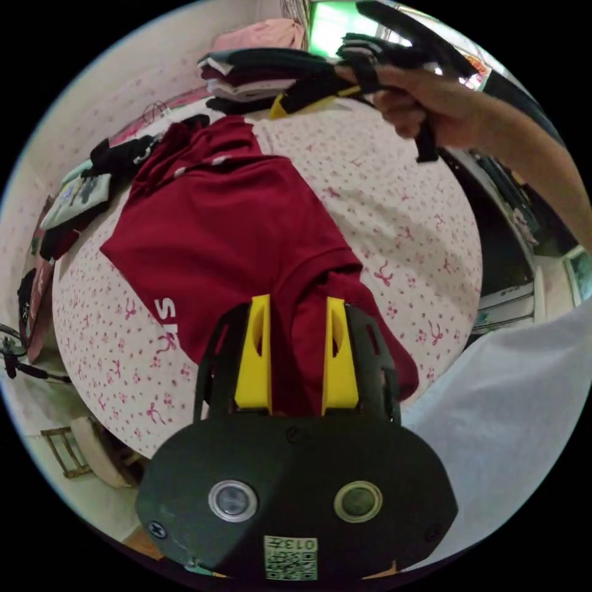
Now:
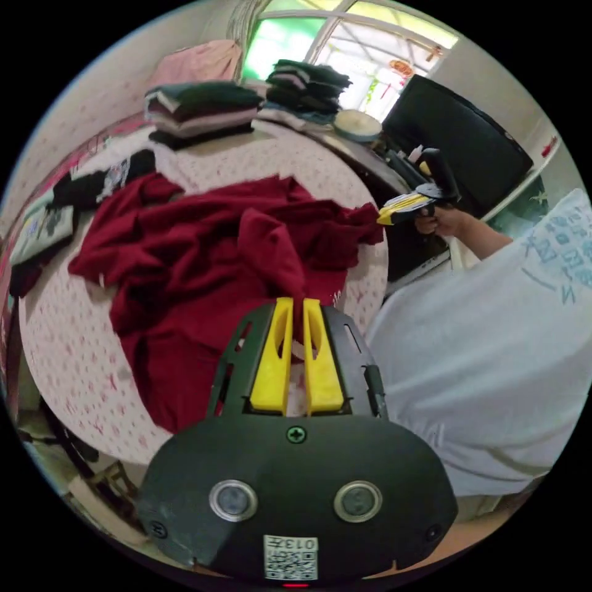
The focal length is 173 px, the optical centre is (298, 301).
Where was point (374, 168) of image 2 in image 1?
[464, 161]
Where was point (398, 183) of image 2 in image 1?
[488, 184]
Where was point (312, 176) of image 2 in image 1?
[394, 154]
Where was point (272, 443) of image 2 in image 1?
on the gripper
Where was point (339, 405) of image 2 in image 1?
on the gripper
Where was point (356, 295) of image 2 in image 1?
[434, 331]
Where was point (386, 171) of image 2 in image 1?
[475, 168]
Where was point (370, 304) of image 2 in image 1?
[447, 347]
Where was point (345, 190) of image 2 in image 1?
[435, 180]
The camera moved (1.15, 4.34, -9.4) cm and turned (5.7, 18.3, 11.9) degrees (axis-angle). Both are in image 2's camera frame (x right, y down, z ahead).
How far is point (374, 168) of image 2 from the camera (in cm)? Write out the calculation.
Same point in image 1: (464, 161)
Lens distortion: too large to triangulate
Estimated depth ≈ 67.3 cm
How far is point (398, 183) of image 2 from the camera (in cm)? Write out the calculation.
Same point in image 1: (488, 184)
Lens distortion: too large to triangulate
Estimated depth ≈ 69.7 cm
